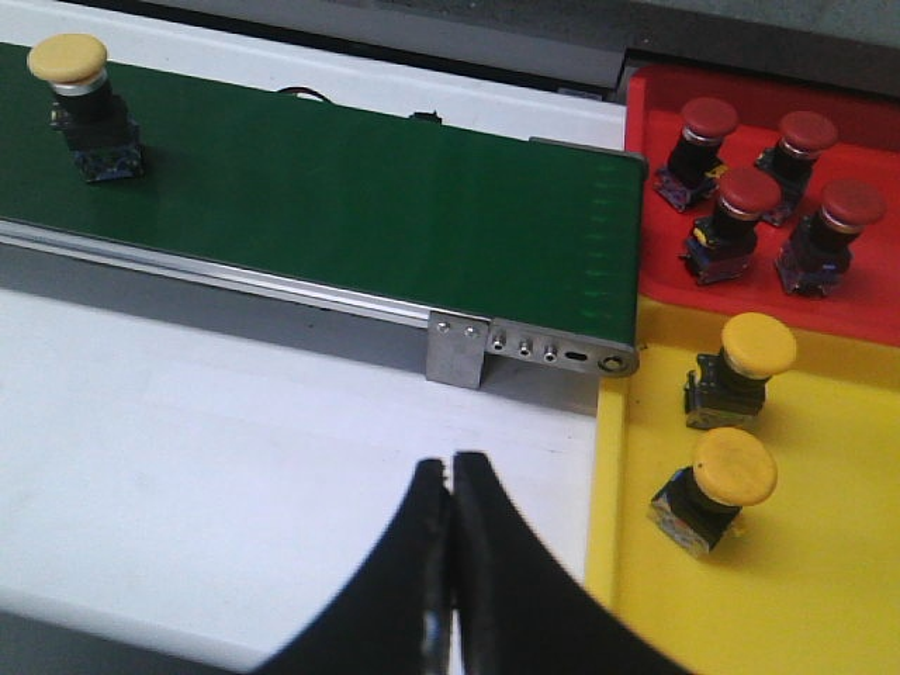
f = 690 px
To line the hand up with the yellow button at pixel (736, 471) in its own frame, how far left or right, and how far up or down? 12.8 centimeters right, 10.5 centimeters down
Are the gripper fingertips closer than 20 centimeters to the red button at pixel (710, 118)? no
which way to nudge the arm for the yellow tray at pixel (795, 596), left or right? right
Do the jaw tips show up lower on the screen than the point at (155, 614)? no
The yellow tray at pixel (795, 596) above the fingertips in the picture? no
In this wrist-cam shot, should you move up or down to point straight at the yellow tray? down
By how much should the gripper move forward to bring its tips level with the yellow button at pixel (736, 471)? 17.7 centimeters
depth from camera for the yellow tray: 36.1 centimeters
